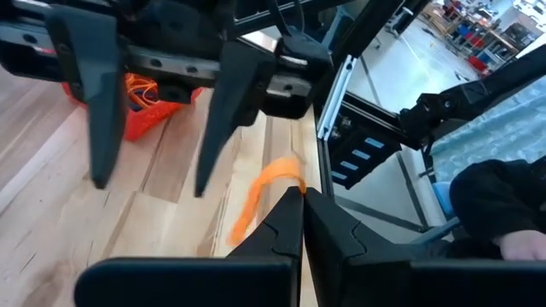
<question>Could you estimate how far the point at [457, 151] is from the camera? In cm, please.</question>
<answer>233.7 cm, roughly.</answer>
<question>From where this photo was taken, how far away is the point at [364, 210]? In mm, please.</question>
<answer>It's 1769 mm away.</answer>
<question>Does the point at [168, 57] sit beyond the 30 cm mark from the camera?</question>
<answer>No</answer>
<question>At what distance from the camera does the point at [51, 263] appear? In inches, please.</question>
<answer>Around 8.1 in.</answer>
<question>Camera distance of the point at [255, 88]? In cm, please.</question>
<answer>Around 15.8 cm.</answer>
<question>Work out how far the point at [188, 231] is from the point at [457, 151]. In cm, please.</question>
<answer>I'd say 264.2 cm.</answer>
